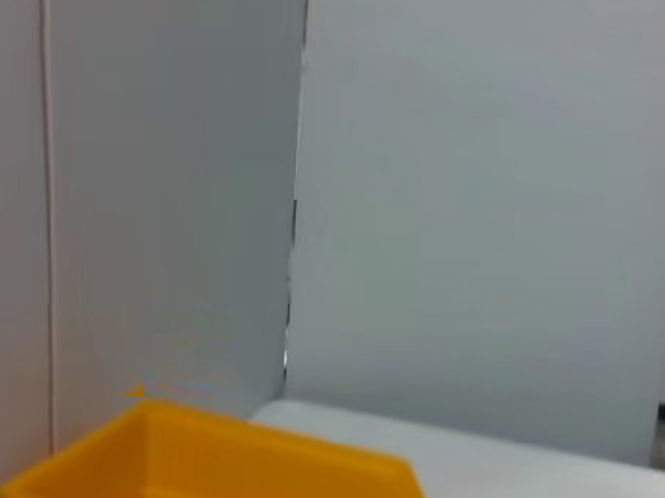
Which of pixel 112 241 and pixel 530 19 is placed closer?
pixel 112 241

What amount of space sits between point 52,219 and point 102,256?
6.4cm

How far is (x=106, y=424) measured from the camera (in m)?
0.544

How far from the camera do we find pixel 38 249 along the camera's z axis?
49.4 cm

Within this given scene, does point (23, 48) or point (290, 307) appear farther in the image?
point (290, 307)

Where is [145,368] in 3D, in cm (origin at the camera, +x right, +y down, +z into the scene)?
(-13.6, 8.7, 63.7)

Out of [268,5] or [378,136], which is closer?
[268,5]

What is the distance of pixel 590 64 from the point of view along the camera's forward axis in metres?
0.843

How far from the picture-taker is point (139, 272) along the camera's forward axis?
2.006ft

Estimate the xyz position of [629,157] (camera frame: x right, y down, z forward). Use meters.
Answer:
(0.286, -0.088, 0.866)

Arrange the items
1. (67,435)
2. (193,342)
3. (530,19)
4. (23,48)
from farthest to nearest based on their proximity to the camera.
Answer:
(530,19) → (193,342) → (67,435) → (23,48)

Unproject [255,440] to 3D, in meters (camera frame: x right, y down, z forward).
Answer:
(-0.048, 0.121, 0.550)

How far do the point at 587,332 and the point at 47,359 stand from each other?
57.9cm

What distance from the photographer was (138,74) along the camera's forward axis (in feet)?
1.877

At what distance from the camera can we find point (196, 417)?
568mm

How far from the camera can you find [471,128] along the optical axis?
862 millimetres

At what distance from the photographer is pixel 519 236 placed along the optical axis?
0.885 meters

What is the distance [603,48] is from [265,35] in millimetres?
318

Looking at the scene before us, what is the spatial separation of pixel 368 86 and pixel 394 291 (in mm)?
209

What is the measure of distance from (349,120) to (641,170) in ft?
0.939

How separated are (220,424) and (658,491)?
41.6 cm

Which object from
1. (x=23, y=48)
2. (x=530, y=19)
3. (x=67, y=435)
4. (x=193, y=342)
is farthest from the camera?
(x=530, y=19)

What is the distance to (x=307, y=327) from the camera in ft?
3.024
